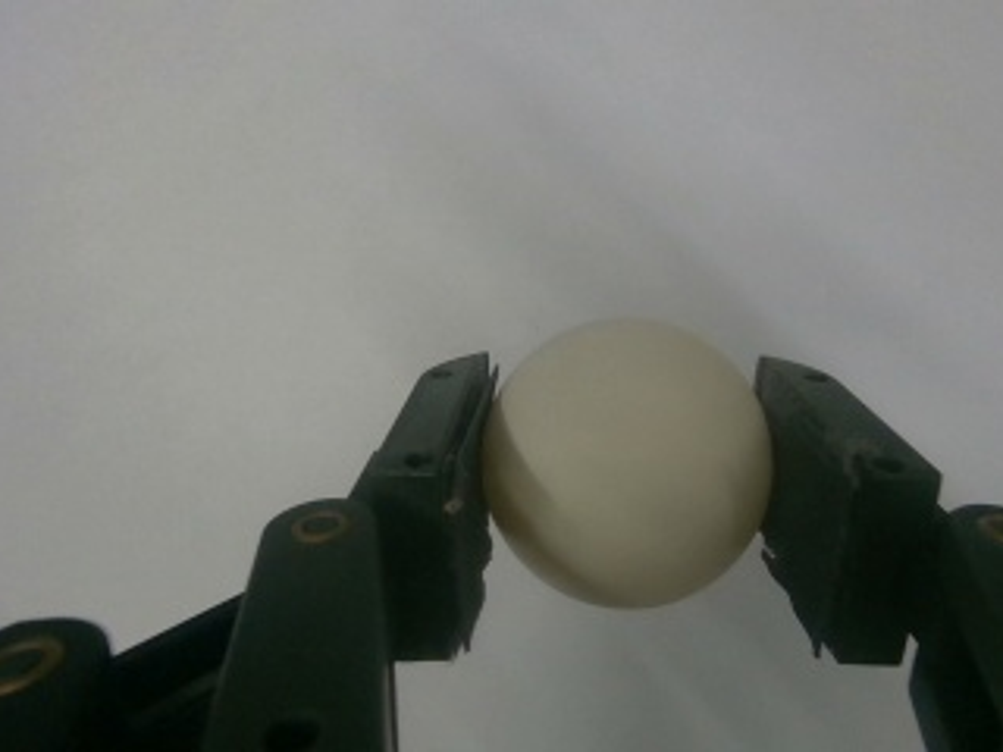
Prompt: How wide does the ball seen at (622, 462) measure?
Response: 3.7 cm

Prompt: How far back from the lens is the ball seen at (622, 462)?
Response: 8.4 cm

